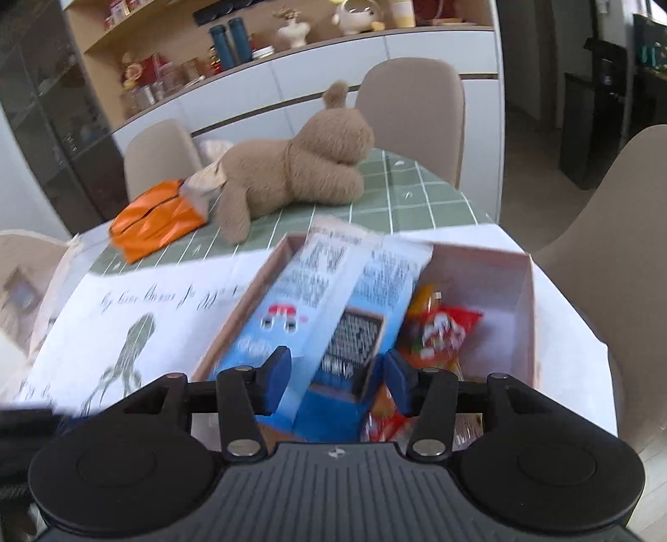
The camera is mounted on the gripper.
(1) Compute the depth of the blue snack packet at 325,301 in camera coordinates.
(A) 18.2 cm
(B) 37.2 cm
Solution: (A) 18.2 cm
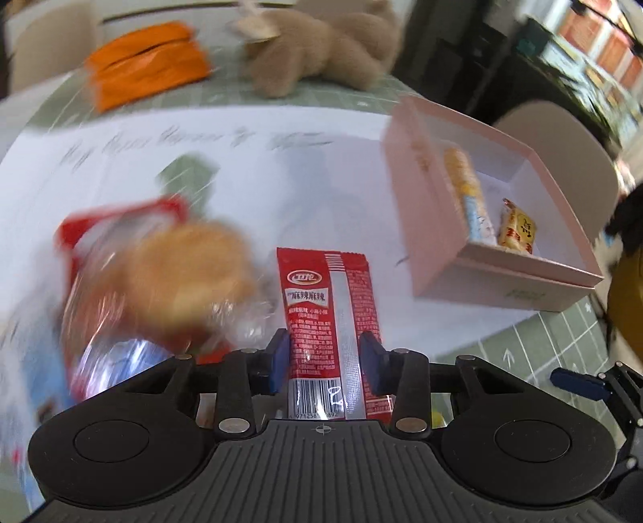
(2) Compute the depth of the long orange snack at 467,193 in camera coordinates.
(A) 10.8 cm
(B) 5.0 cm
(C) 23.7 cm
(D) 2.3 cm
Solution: (C) 23.7 cm
